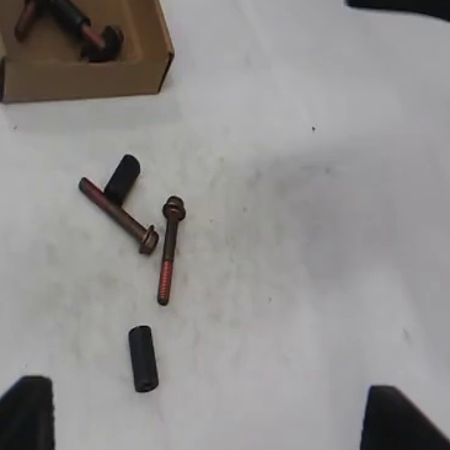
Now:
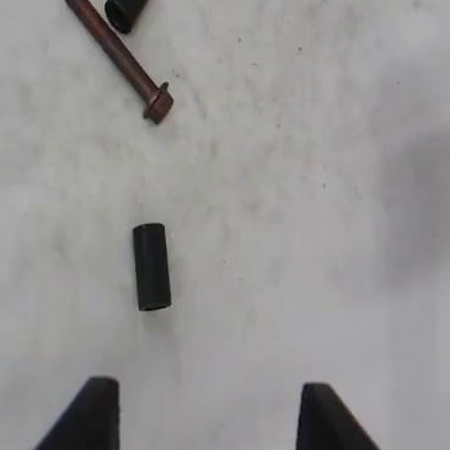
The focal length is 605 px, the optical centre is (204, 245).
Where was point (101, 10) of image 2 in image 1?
[102, 191]
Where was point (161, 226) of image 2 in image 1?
[149, 328]
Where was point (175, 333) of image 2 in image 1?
[163, 408]
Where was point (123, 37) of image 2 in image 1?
[119, 206]
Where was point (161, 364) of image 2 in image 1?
[153, 432]
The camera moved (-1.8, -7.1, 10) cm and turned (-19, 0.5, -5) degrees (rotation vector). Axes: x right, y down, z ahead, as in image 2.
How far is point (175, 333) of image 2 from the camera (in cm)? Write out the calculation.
Same point in image 1: (163, 408)
Lens distortion: small
Corrected for the turn = (163, 408) rotated by (19, -0.5, 5) degrees = (154, 200)
Parallax in y = 200 - 333 = -133 px
Pixels from centre = 200 - 245 = -45 px
Depth = (focal length * move down - pixels from centre * move ahead) / parallax = (605 * (-7.1) - (-45) * 10) / (-133) = (-4295.5 - (-450)) / (-133) = -3845.5 / (-133) = 28.9 cm
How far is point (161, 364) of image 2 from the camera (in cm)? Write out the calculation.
Same point in image 1: (153, 432)
Lens distortion: small
Corrected for the turn = (153, 432) rotated by (19, -0.5, 5) degrees = (143, 221)
Parallax in y = 221 - 364 = -143 px
Pixels from centre = 221 - 245 = -24 px
Depth = (focal length * move down - pixels from centre * move ahead) / parallax = (605 * (-7.1) - (-24) * 10) / (-143) = (-4295.5 - (-240)) / (-143) = -4055.5 / (-143) = 28.4 cm
